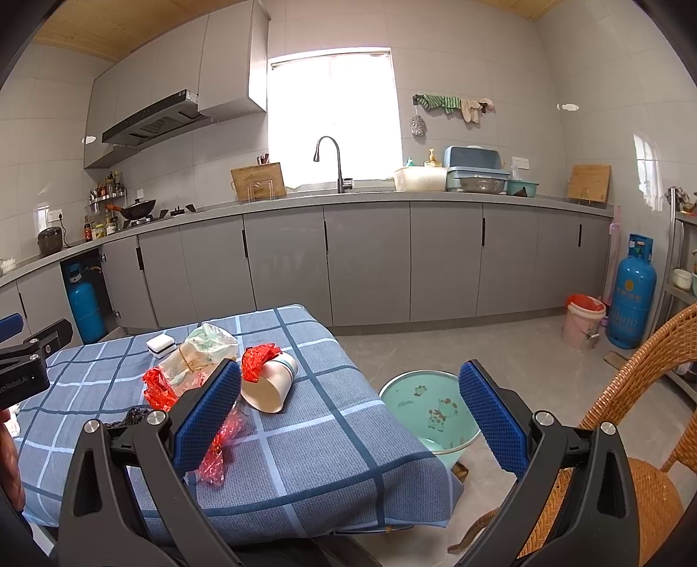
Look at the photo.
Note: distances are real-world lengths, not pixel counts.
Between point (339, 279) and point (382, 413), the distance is 1.08m.
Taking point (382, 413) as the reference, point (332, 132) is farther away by 1.32m.
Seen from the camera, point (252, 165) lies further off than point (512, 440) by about 1.64m.
